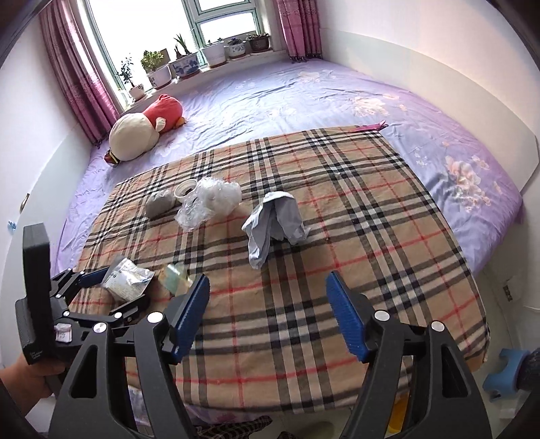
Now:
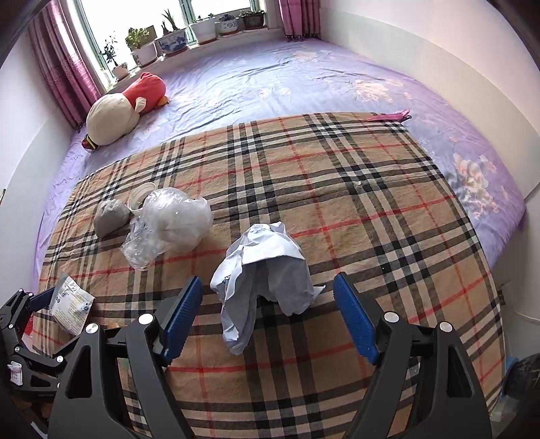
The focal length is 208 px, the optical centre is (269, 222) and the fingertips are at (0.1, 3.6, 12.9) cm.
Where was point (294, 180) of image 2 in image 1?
[294, 174]
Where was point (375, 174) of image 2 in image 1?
[351, 167]
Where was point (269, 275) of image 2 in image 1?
[277, 211]
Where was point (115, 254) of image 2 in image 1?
[164, 227]
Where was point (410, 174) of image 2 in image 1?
[378, 165]
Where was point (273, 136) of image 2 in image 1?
[280, 147]
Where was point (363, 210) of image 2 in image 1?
[341, 189]
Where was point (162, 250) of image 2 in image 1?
[206, 217]
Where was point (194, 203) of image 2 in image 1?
[231, 185]
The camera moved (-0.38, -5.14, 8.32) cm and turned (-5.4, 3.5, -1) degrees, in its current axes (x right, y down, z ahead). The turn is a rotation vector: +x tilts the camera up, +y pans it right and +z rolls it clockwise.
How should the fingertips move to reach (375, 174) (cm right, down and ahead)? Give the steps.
Match in image 1: (351, 167)
Lens distortion: too large to triangulate
Depth by eye: about 17.5 cm
Right of the camera: about 10.1 cm
Down from the camera: about -4.6 cm
Offset = (right, down, depth) - fingertips = (10.1, -4.6, 17.5) - (0.1, 3.6, 12.9) = (10.0, -8.2, 4.6) cm
Between the fingers? no
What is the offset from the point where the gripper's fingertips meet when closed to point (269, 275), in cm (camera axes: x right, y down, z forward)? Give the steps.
Match in image 1: (277, 211)
Lens distortion: small
Without the rotation = (277, 211) rotated by (5.4, -3.5, 1) degrees = (265, 191)
Parallax in y = 191 - 275 = -84 px
Pixels from centre = 191 - 222 = -31 px
Depth = (focal length * move down - pixels from centre * move ahead) / parallax = (208 * (-5.14) - (-31) * 8.32) / (-84) = (-1069.12 - (-257.92)) / (-84) = -811.2 / (-84) = 9.7 cm
Right of the camera = (x - centre x) * depth / focal length = (269 - 269) * 9.7 / 208 = 0.0 cm
Down from the camera = (y - centre y) * depth / focal length = (275 - 222) * 9.7 / 208 = 2.5 cm
Offset = (right, down, depth) - fingertips = (0.0, 2.5, 9.7) - (0.1, 3.6, 12.9) = (-0.1, -1.1, -3.2) cm
Between the fingers? no
